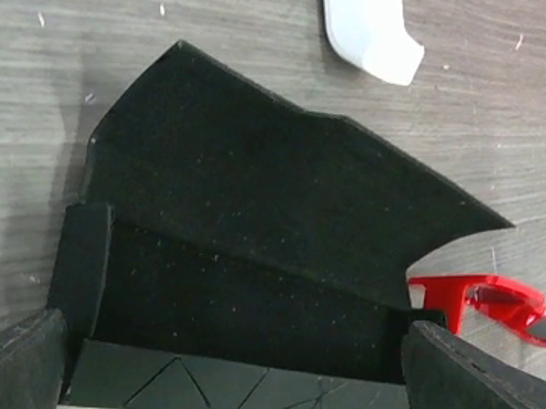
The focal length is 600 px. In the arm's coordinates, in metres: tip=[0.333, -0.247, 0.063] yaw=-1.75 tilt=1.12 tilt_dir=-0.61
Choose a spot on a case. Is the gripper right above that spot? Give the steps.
Case: at (258, 246)
Spot straight below the gripper: (141, 327)
Offset right in the image ≈ 0.044 m
Offset up in the image ≈ 0.028 m
Image right, in the arm's axes = (cos(yaw), sin(yaw)) = (cos(-1.75), sin(-1.75)) = (-0.178, -0.984)
Image up, in the arm's axes = (-sin(yaw), cos(yaw)) = (0.984, -0.178)
Move = offset right × image right + offset up × image up = 0.044 × (-0.178, -0.984) + 0.028 × (0.984, -0.178) = (0.020, -0.048) m
Target = tip + move = (0.333, -0.247) + (0.020, -0.048) = (0.353, -0.295) m
Distance to move = √(0.020² + (-0.048)²) = 0.052 m
Lined up (within 0.02 m)? 0.052 ≥ 0.02, so no
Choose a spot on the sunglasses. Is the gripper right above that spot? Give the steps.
Sunglasses: at (510, 310)
Spot straight below the gripper: (141, 327)
Offset right in the image ≈ 0.201 m
Offset up in the image ≈ 0.006 m
Image right, in the arm's axes = (cos(yaw), sin(yaw)) = (cos(-1.75), sin(-1.75)) = (-0.178, -0.984)
Image up, in the arm's axes = (-sin(yaw), cos(yaw)) = (0.984, -0.178)
Move = offset right × image right + offset up × image up = 0.201 × (-0.178, -0.984) + 0.006 × (0.984, -0.178) = (-0.030, -0.199) m
Target = tip + move = (0.333, -0.247) + (-0.030, -0.199) = (0.303, -0.446) m
Distance to move = √((-0.030)² + (-0.199)²) = 0.201 m
Lined up (within 0.02 m)? 0.201 ≥ 0.02, so no
